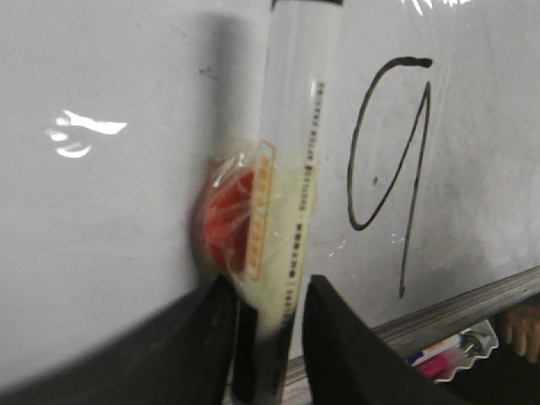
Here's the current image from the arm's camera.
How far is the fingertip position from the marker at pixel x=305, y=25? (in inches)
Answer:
2.9
